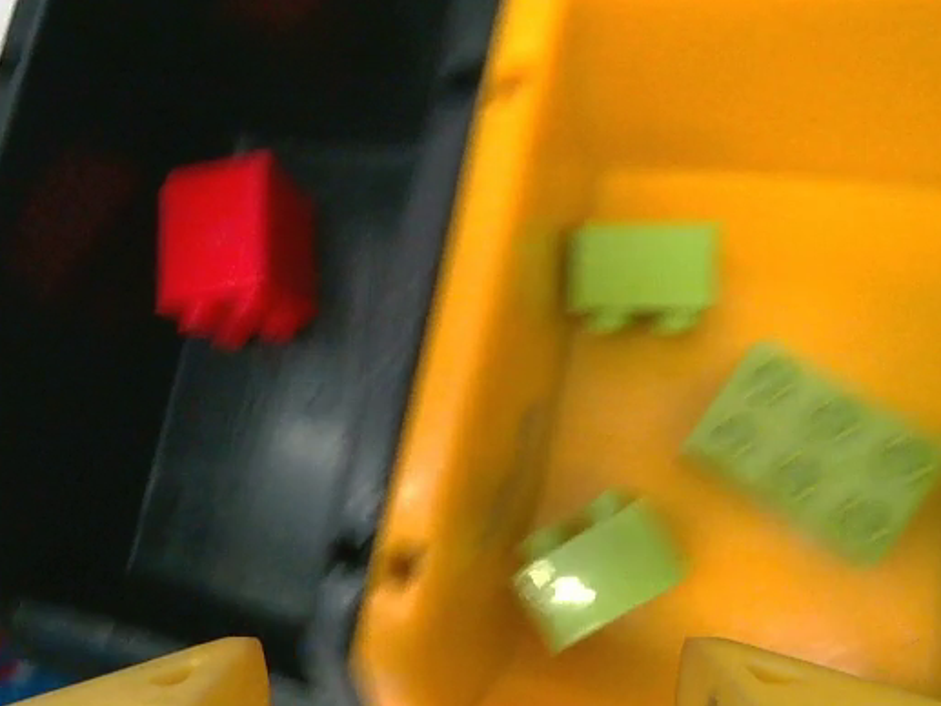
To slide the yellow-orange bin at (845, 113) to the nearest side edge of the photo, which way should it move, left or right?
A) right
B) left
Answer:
A
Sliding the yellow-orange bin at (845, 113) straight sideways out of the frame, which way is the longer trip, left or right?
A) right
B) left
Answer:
B
